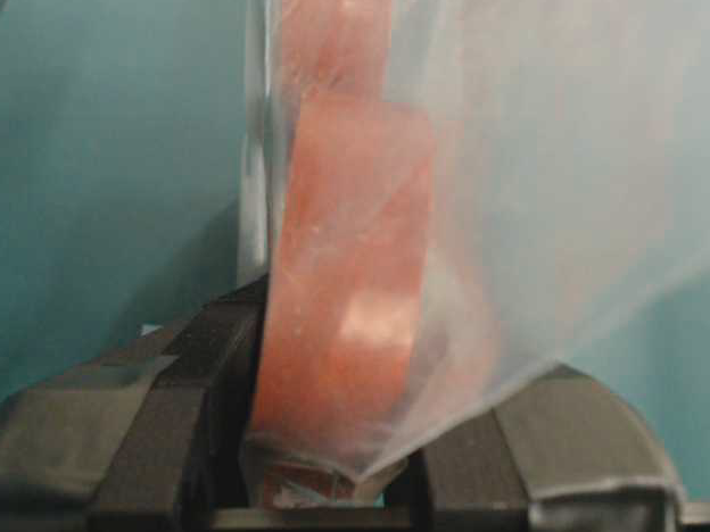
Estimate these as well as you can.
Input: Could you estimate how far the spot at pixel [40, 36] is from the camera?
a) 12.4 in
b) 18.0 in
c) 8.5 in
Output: c)
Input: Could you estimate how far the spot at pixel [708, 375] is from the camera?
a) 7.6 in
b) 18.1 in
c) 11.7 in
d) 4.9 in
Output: a)
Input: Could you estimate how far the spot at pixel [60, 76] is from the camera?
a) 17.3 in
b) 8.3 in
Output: b)
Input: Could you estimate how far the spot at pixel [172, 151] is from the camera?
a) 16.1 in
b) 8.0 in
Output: b)
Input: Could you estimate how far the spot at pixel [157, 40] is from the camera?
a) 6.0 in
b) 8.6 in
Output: b)
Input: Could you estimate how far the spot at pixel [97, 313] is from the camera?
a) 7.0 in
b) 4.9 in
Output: a)
